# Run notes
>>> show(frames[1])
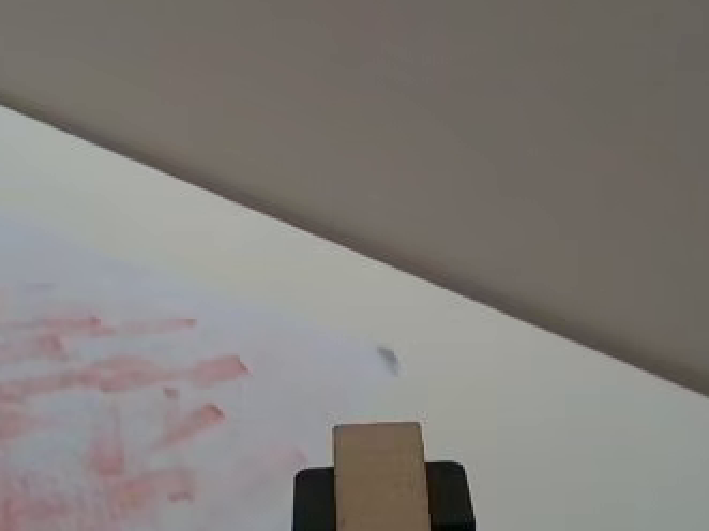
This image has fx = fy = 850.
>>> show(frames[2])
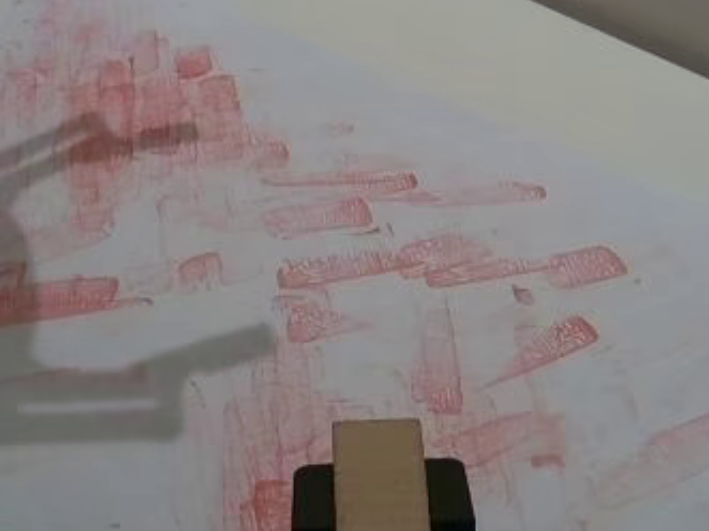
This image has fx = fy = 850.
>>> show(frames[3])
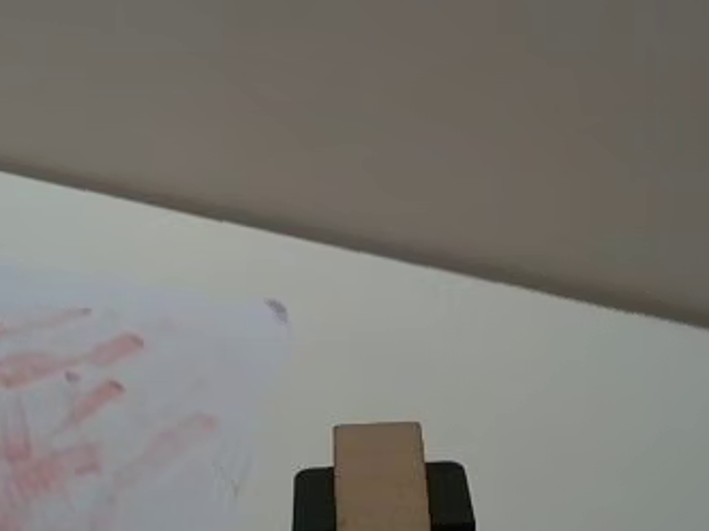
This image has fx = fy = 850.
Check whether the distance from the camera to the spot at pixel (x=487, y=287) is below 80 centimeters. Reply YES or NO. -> YES
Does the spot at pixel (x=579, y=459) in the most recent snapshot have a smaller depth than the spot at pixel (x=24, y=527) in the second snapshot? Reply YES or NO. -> NO
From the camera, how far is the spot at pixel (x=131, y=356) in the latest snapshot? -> approx. 34.5 centimeters
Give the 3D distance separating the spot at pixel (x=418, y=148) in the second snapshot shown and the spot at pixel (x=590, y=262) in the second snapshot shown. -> approx. 6.5 centimeters
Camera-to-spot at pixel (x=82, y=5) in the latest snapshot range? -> approx. 38.7 centimeters
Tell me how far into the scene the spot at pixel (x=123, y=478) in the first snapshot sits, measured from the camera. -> approx. 29.0 centimeters
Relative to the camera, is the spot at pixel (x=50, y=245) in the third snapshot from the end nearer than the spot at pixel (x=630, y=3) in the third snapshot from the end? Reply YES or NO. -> NO
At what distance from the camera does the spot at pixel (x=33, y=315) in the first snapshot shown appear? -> approx. 34.5 centimeters
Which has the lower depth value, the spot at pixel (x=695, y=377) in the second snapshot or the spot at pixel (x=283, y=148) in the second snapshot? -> the spot at pixel (x=695, y=377) in the second snapshot
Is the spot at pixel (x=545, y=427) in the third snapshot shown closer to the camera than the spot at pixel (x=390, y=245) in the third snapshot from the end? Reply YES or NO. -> YES
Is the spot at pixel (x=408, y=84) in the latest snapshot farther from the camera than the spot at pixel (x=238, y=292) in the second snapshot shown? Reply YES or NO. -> YES
